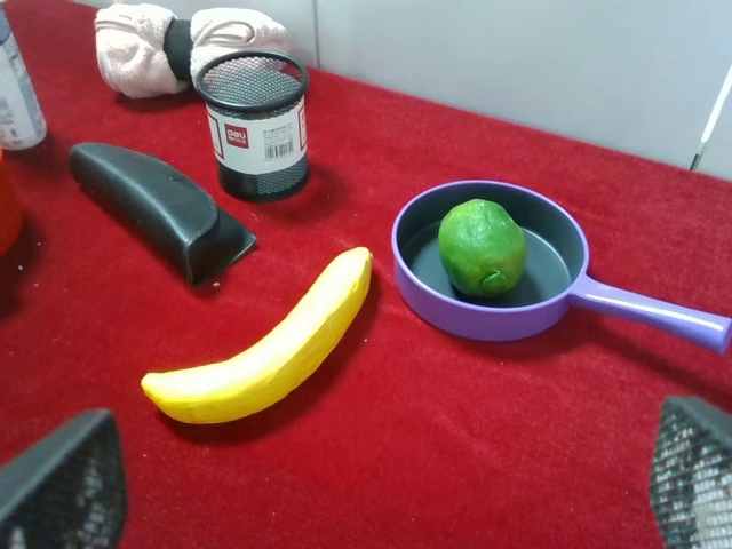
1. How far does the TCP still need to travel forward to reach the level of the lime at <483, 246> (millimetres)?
353 millimetres
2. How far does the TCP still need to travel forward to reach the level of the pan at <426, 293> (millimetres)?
345 millimetres
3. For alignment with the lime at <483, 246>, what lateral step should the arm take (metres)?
right by 0.088 metres
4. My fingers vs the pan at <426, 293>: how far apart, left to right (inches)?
right by 1.9 inches
